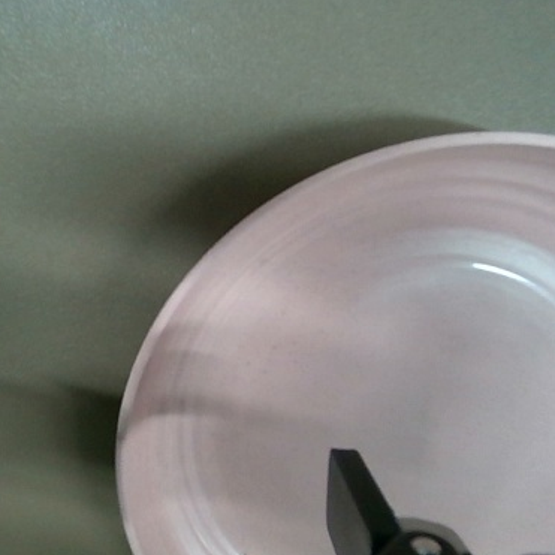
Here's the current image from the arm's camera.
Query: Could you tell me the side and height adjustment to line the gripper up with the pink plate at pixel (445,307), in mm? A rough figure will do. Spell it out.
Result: Right by eighty-seven millimetres / up by forty-seven millimetres.
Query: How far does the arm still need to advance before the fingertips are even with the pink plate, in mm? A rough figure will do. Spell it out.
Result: Seventeen millimetres.
